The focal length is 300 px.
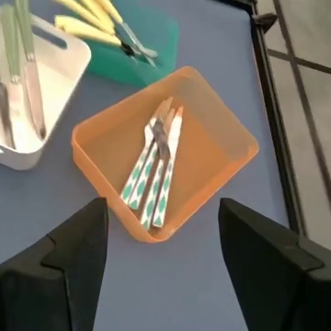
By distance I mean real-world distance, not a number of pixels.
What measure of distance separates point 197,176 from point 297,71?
2.07 m

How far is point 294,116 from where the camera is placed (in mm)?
2017

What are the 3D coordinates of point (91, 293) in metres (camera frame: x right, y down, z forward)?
(-0.019, 0.033, 0.076)

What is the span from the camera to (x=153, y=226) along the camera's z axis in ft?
1.41

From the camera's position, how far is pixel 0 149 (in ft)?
1.12

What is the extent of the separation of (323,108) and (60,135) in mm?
2177

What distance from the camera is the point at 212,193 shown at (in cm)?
44.1

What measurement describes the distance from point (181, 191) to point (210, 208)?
0.186 ft

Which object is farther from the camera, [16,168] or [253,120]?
[253,120]

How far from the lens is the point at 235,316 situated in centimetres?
44.5

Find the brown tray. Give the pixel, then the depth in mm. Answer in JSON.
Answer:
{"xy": [231, 138], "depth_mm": 525}

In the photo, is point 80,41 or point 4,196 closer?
point 4,196

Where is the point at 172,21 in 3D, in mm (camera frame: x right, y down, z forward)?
(11, -262, 546)

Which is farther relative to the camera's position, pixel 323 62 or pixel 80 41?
pixel 323 62

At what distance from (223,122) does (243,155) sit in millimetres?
64

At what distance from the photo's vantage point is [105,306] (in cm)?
37.4

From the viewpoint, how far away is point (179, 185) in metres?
0.48

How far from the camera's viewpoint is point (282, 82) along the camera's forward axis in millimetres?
2112
